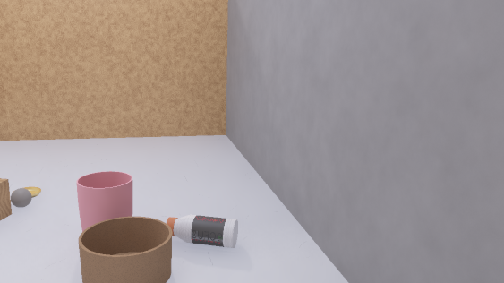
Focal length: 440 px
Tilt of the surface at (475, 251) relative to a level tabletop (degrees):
90°
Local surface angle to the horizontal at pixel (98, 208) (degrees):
88°
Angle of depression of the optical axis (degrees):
13°
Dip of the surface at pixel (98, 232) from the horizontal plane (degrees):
88°
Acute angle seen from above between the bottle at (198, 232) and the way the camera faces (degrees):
81°
